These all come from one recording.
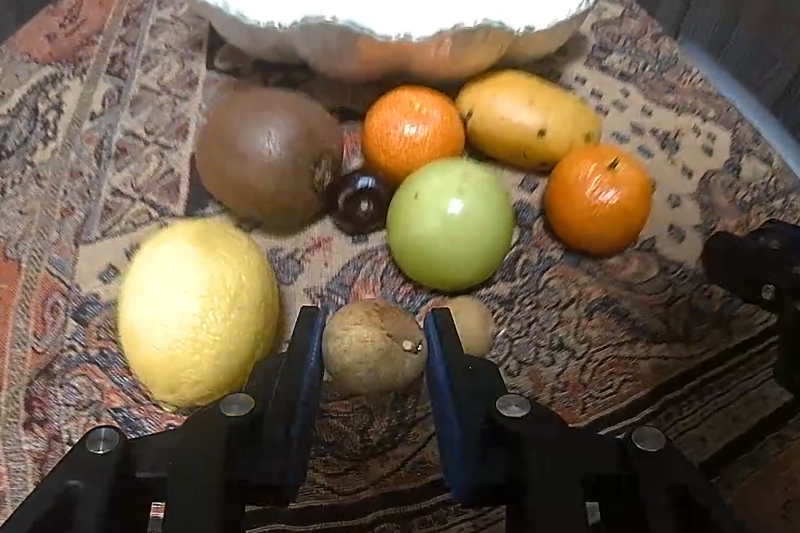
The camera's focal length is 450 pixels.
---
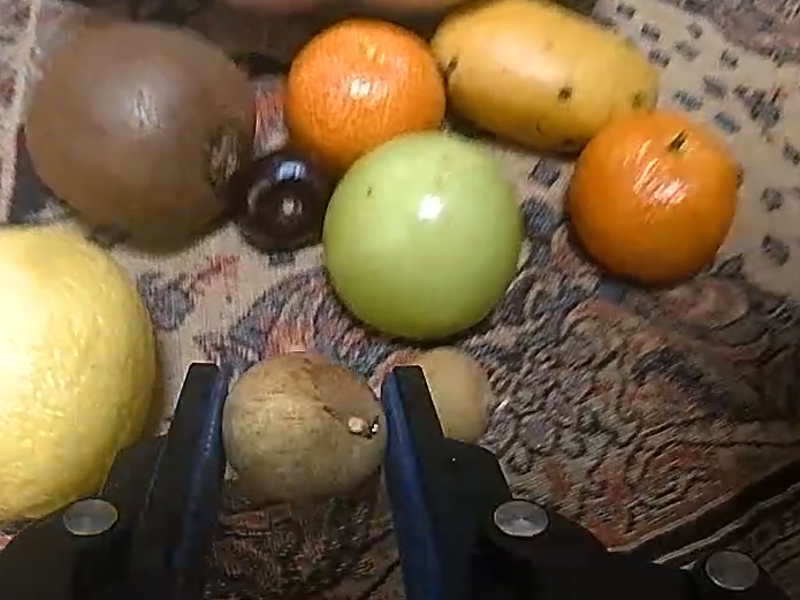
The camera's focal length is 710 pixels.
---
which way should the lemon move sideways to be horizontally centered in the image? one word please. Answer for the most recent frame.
right
